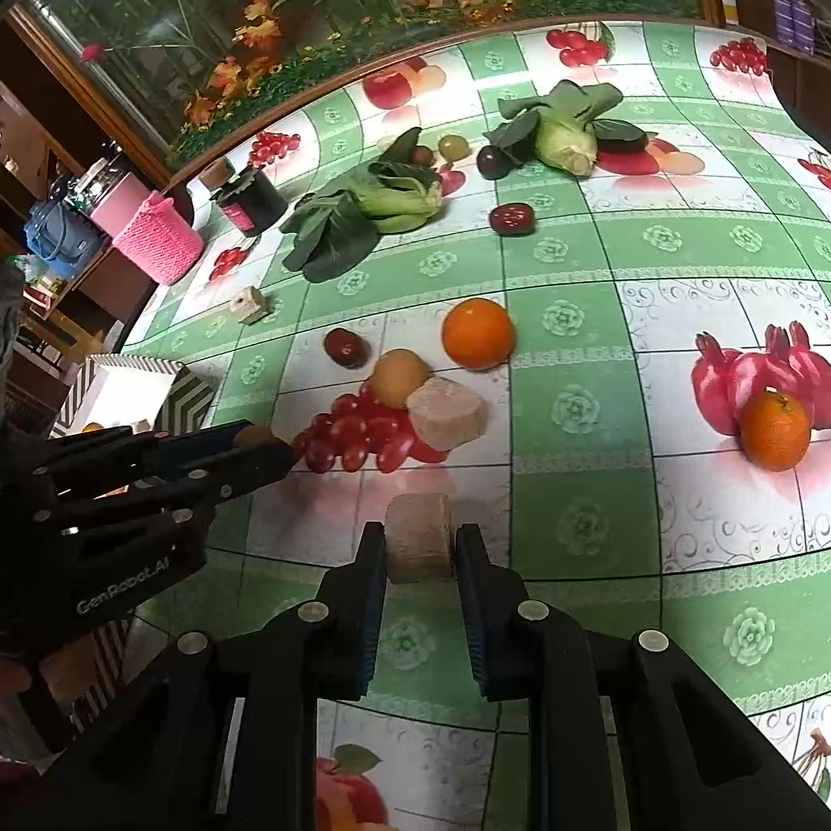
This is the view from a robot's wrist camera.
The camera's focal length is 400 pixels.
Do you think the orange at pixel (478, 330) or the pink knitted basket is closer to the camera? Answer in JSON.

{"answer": "orange"}

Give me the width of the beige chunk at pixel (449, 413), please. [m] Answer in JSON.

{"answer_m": 0.030}

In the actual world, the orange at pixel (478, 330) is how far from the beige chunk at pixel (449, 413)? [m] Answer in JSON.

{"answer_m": 0.038}

